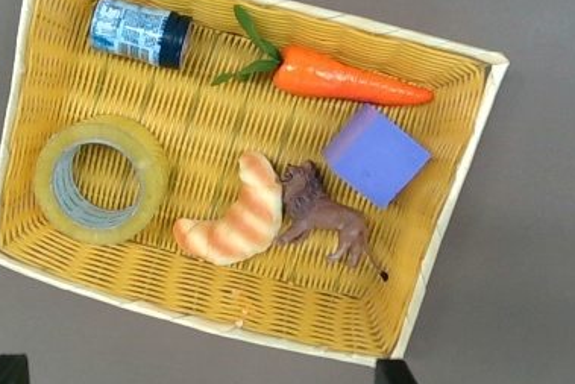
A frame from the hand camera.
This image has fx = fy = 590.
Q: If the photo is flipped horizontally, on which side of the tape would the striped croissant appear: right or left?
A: left
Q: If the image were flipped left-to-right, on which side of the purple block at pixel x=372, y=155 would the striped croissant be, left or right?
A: right
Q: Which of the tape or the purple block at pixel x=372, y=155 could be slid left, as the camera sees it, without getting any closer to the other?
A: the tape
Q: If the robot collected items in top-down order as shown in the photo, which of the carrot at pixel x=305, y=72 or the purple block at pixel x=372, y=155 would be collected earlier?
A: the carrot
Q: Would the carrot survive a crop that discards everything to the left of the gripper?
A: yes
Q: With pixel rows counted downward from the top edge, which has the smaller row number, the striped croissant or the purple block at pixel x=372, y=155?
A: the purple block
